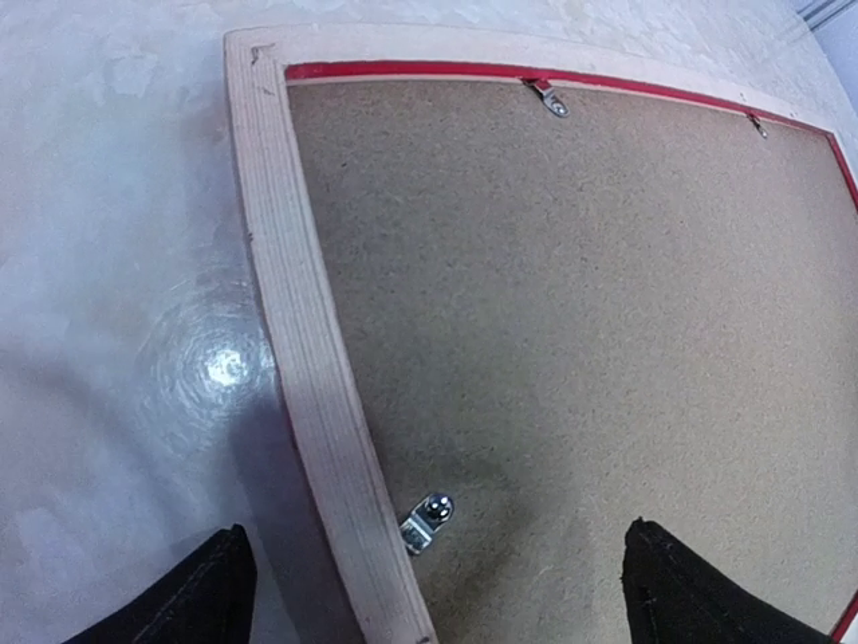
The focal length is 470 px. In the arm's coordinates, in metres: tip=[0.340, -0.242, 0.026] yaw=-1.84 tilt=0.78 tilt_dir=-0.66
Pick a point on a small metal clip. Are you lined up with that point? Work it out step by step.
Small metal clip: at (433, 510)
Going straight down, the gripper lands at: (425, 551)
Error right in the picture ≈ 0.002 m
Error up in the picture ≈ 0.010 m
Picture right, in the arm's axes = (cos(yaw), sin(yaw)) = (cos(-1.84), sin(-1.84)) = (-0.266, -0.964)
Picture up, in the arm's axes = (-sin(yaw), cos(yaw)) = (0.964, -0.266)
Move = error right × picture right + error up × picture up = 0.002 × (-0.266, -0.964) + 0.010 × (0.964, -0.266) = (0.009, -0.005) m
Goal = tip + move = (0.340, -0.242) + (0.009, -0.005) = (0.349, -0.247) m
Distance to move = √(0.009² + (-0.005)²) = 0.010 m
Lined up (within 0.02 m)? 0.010 < 0.02, so yes
